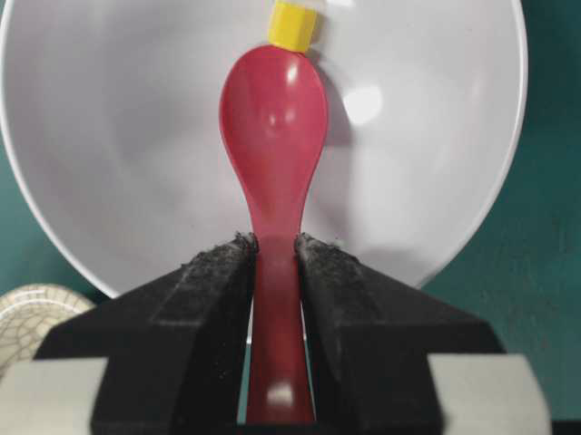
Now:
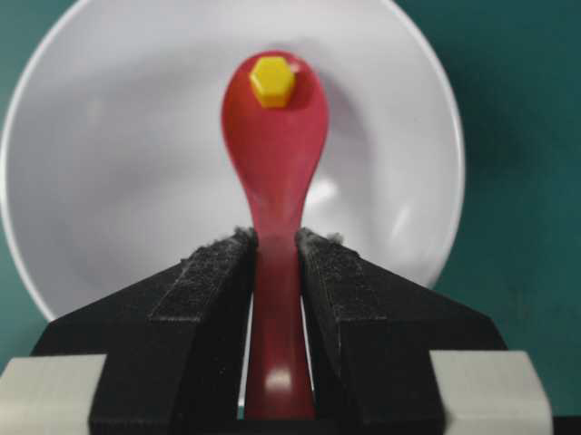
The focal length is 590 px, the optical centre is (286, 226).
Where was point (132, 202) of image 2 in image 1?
[149, 96]
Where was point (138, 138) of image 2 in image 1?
[154, 22]
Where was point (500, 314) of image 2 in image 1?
[543, 231]
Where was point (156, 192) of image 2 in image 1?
[174, 86]
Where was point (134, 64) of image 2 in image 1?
out of view
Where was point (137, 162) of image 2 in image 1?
[153, 51]
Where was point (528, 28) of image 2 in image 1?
out of view
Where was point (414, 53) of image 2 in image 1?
out of view
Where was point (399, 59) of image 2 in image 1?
out of view
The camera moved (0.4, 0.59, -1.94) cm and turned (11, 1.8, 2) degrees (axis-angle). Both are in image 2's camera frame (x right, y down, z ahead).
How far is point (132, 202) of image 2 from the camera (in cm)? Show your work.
In image 1: (149, 96)
Lens distortion: small
Corrected for the turn = (149, 96) rotated by (-11, -1.8, -2) degrees = (130, 216)
Disparity in y = 216 − 202 = 14 px
Pixels from centre = 216 − 226 = -10 px
Depth = (focal length × move down − pixels from centre × move ahead) / disparity = (590 × 0.59 − (-10) × (-1.94)) / 14 = (348.1 − 19.4) / 14 = 328.7 / 14 = 23.5 cm
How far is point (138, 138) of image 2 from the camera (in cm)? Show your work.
In image 1: (154, 22)
Lens distortion: small
Corrected for the turn = (154, 22) rotated by (-11, -1.8, -2) degrees = (136, 146)
Disparity in y = 146 − 138 = 8 px, too small to triangulate
Depth ≈ 24.0 cm
